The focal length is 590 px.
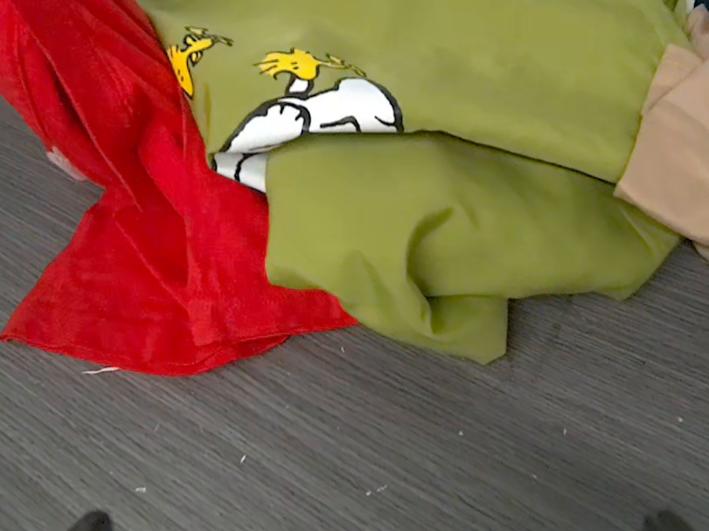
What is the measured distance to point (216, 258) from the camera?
0.291m

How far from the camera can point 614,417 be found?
25.6cm

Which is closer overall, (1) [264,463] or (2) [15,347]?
(1) [264,463]

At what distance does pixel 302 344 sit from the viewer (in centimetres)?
29.3

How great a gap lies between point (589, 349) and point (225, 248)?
18.0 cm

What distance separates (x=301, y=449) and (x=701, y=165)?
8.21 inches

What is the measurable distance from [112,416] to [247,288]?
7.9cm

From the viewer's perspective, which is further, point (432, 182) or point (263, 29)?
point (263, 29)

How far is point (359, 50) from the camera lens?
29.7cm

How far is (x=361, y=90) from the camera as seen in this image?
0.256 metres

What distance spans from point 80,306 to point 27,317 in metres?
0.028

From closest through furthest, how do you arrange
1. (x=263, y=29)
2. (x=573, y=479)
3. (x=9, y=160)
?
(x=573, y=479), (x=263, y=29), (x=9, y=160)

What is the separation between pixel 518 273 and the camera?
24.5 centimetres

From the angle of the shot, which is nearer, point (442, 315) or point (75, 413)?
point (442, 315)

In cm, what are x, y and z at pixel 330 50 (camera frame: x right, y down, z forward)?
(-1.3, -10.4, 29.1)

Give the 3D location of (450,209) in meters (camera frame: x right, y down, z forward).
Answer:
(0.040, -0.023, 0.243)

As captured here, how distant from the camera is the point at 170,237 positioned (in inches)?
12.42

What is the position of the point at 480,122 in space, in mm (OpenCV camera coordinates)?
(57, -61, 257)

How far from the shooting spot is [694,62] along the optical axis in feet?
0.898

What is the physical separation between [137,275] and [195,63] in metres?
0.110

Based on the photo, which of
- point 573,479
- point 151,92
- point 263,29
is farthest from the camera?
point 263,29

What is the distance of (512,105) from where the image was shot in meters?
0.271

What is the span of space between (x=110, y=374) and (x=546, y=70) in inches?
10.13
